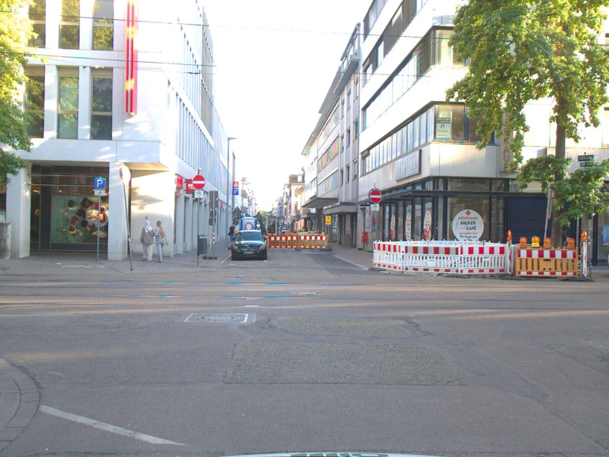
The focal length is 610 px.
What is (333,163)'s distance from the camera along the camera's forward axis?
210 feet

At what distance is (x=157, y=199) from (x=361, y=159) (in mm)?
20202

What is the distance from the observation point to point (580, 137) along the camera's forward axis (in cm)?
2255

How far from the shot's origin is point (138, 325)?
32.2 ft

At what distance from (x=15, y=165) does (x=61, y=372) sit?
646 inches

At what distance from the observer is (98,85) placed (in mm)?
25563

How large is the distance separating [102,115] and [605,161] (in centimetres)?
1927

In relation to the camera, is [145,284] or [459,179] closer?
[145,284]

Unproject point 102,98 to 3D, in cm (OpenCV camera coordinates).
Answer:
(-838, -514, 2557)

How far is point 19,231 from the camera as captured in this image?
24.7 m

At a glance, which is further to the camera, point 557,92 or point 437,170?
point 437,170

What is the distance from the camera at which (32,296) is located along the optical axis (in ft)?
44.8

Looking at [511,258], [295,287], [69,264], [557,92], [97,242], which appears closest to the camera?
[295,287]

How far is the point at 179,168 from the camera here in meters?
30.5

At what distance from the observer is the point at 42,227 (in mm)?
28439

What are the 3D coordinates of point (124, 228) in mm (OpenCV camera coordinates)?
(-7331, 12, 25065)

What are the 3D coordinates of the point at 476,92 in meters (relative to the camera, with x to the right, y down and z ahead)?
(6.22, -4.69, 22.19)

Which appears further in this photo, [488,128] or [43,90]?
[43,90]

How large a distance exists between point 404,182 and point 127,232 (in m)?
13.7

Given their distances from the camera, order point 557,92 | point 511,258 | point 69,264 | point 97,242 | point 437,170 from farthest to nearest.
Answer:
point 97,242, point 437,170, point 69,264, point 557,92, point 511,258

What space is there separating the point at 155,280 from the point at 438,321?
1061cm

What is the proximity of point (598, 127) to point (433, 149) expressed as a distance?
24.1 ft

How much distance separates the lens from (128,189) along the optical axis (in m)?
25.7
